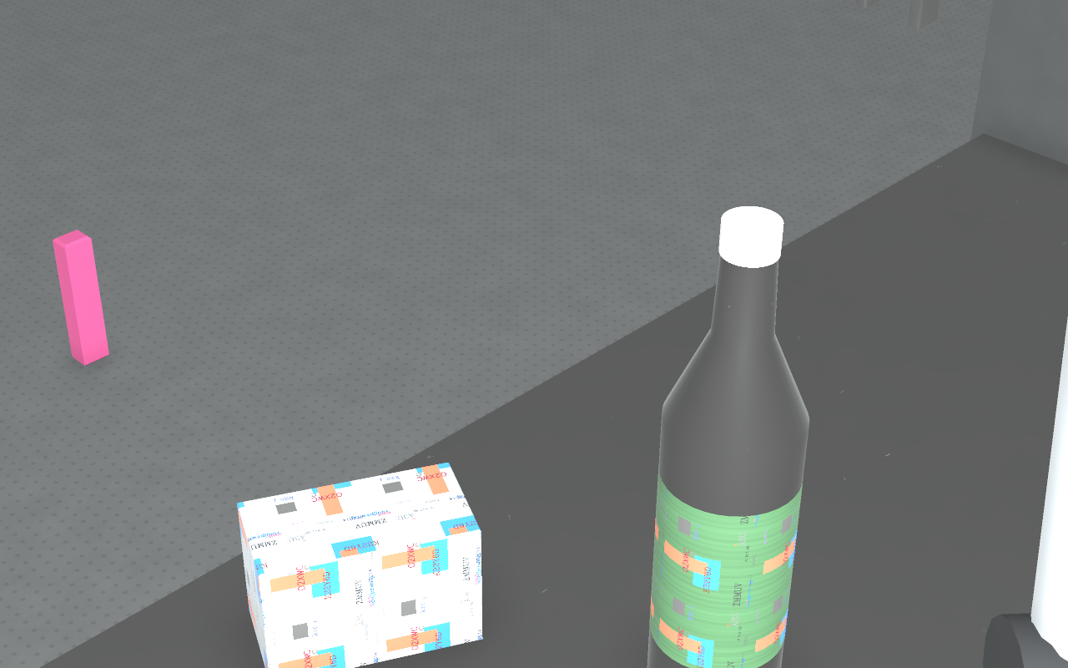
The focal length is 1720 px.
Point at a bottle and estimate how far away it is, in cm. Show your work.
Location: (730, 473)
Edges: (661, 434), (806, 443)
Size in the image = sqrt((806 - 661)**2 + (443 - 434)**2) = 145 px
True size ~ 7.4 cm
Distance = focal length * true size / size in the image = 1720 * 7.4 / 145 = 87.8 cm
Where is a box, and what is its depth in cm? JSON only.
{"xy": [363, 569], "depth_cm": 95.7}
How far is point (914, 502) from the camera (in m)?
1.126
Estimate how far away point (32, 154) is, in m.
3.176
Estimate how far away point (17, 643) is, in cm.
209.3
